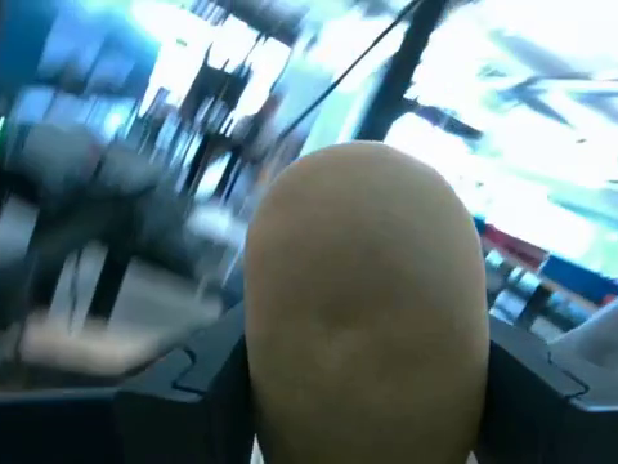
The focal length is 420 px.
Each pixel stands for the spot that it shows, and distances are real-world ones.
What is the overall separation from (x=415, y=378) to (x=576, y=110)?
514.1 cm

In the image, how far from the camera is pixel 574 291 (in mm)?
3308

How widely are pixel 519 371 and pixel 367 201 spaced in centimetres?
3.8

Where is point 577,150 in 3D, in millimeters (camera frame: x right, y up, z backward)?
(2889, 879, -4422)

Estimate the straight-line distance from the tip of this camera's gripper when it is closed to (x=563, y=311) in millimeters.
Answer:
4202

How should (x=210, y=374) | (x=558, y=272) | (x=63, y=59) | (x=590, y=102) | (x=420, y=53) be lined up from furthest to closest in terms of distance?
(x=590, y=102), (x=558, y=272), (x=63, y=59), (x=420, y=53), (x=210, y=374)

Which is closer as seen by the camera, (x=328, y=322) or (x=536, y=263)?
(x=328, y=322)

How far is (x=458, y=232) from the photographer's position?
3.01 inches

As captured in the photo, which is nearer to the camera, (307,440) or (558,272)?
(307,440)

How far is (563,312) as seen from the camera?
11.827ft

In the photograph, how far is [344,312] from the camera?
0.073 meters

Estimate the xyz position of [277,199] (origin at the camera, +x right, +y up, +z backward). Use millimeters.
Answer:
(-6, 6, -79)

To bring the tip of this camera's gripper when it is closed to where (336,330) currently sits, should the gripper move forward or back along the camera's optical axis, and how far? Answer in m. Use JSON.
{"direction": "back", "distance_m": 0.036}

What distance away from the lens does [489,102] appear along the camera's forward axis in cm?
451.2

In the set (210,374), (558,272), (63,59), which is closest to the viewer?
(210,374)

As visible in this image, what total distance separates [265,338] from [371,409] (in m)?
0.022

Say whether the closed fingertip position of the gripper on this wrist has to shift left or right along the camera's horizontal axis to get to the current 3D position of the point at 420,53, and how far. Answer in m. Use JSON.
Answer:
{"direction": "right", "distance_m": 0.125}

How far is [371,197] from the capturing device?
0.241 ft

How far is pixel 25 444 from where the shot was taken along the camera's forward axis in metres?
0.037

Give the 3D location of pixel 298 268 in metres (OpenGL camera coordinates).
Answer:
(-0.002, -0.007, -0.074)

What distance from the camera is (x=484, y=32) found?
160.35 inches

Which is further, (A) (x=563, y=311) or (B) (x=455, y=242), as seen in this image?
(A) (x=563, y=311)

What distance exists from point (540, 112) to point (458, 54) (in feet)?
3.568

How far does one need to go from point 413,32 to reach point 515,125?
15.405 ft

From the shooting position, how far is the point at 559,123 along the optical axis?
4.393 meters

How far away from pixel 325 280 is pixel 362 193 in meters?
0.017

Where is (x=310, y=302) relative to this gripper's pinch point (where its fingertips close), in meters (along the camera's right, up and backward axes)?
(-0.011, 0.008, 0.035)
